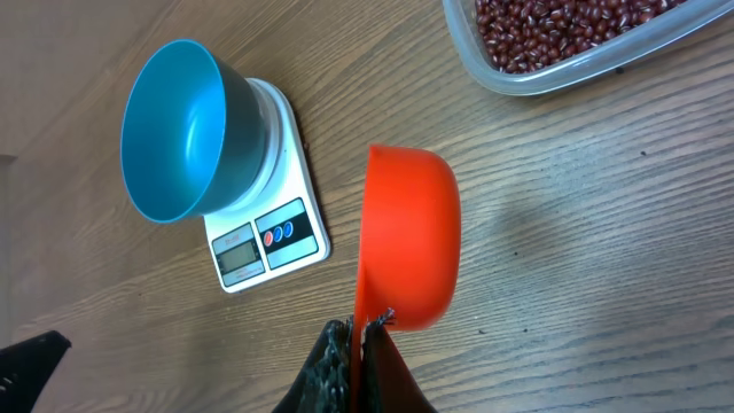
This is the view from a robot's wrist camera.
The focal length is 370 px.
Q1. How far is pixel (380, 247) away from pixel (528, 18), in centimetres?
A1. Approx. 21 centimetres

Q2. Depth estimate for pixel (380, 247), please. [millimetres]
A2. Approx. 100 millimetres

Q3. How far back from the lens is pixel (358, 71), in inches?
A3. Approx. 14 inches

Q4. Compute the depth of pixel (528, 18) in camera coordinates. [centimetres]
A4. Approx. 23 centimetres

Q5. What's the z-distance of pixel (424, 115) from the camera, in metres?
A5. Approx. 0.32 metres

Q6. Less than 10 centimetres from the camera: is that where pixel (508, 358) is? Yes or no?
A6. No

